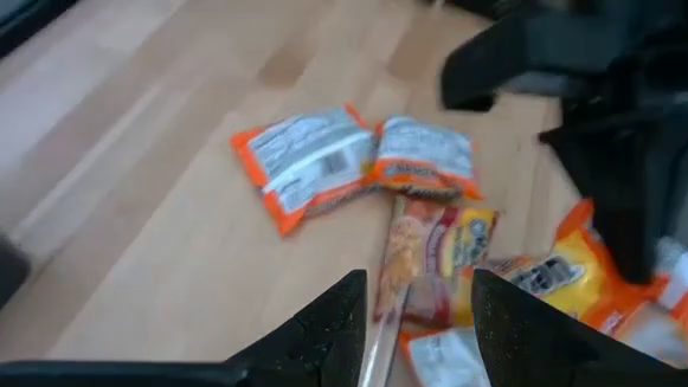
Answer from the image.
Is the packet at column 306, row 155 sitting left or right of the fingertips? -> Left.
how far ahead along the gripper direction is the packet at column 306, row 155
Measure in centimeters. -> About 30.7 centimeters.
